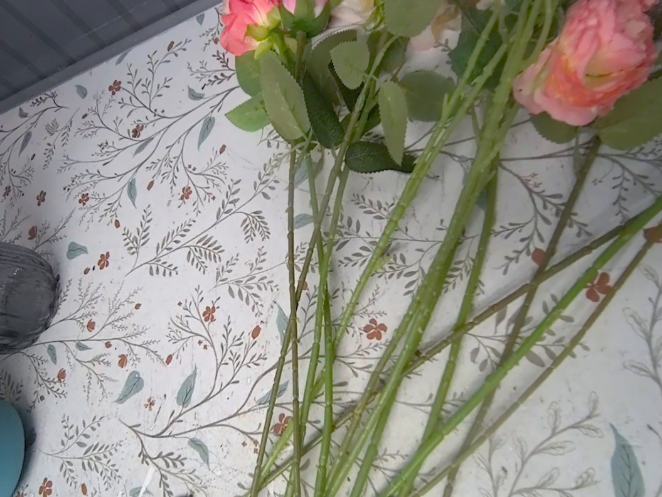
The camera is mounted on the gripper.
Query: 4 inches wide hole, the pink bloom at 593,63 pass or not
Return a boolean.
Result: true
